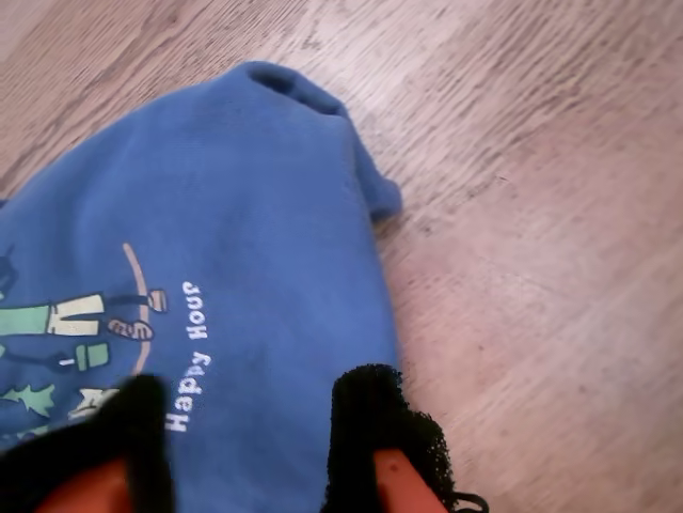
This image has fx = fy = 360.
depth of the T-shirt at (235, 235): 17.5 cm.
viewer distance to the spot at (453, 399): 18.5 cm.
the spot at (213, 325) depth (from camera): 17.7 cm.
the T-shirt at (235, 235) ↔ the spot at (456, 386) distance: 13.4 cm.
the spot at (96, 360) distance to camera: 18.8 cm.
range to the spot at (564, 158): 17.5 cm.
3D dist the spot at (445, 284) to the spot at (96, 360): 18.5 cm.
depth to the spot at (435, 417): 18.7 cm.
